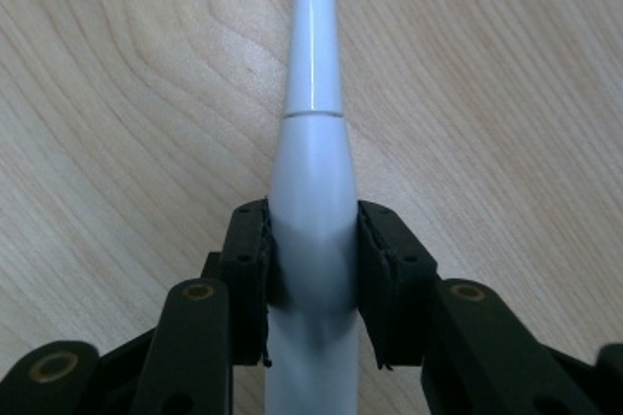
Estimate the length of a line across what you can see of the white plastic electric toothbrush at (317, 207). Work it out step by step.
Actual size ≈ 2.0 cm
Endpoints: (270, 207), (357, 207)
Size in pixels = 357 − 270 = 87 px
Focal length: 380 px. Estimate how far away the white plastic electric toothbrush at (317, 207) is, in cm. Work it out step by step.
Depth = focal length × actual size ÷ size in pixels = 380 × 2.0 ÷ 87 = 8.7 cm
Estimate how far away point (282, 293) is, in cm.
8.7
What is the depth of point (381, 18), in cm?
11.1
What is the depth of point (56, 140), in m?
0.113
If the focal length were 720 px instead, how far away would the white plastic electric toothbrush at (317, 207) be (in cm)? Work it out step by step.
Depth = focal length × actual size ÷ size in pixels = 720 × 2.0 ÷ 87 = 16.6 cm
